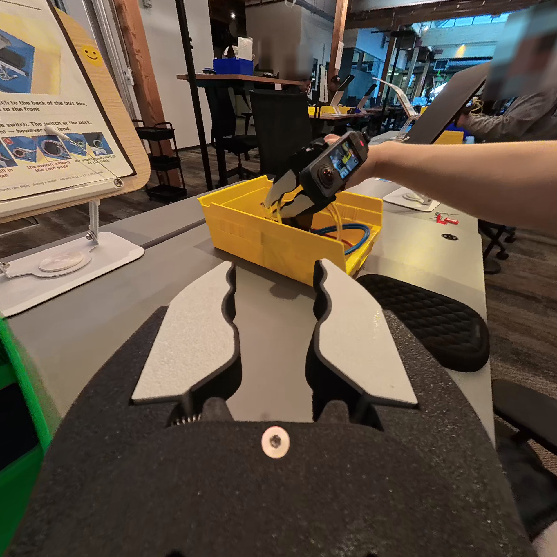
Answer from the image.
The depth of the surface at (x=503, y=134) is 144.2 centimetres.
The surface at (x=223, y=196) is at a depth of 47.0 centimetres.
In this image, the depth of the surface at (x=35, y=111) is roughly 29.9 centimetres.
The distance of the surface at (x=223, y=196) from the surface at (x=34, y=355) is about 36.7 centimetres.
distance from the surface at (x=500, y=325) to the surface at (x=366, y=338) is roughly 170.5 centimetres
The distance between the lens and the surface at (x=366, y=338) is 7.9 centimetres.
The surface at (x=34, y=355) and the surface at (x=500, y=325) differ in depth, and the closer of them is the surface at (x=34, y=355).
